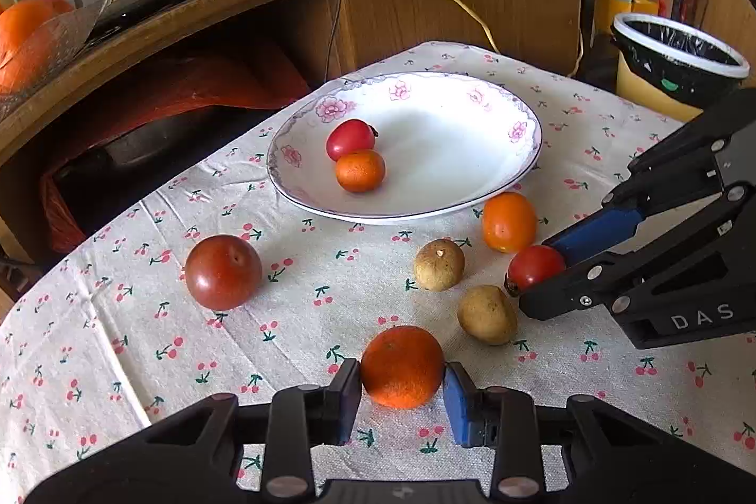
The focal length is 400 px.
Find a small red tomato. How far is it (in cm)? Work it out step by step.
Location: (350, 138)
Opposite edges: (325, 146), (374, 129)
Size in pixels = sqrt((374 - 325)**2 + (146 - 129)**2) = 52 px
Actual size ~ 3.5 cm
Distance from the camera = focal length * actual size / size in pixels = 400 * 3.5 / 52 = 26.9 cm
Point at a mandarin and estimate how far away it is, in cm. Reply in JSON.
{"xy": [359, 170], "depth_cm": 22.9}
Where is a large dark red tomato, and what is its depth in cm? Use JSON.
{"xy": [222, 272], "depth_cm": 18.0}
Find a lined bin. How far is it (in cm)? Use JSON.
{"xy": [675, 61], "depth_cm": 40.1}
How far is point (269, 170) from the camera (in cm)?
23.0
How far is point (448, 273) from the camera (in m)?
0.19
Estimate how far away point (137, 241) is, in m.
0.24
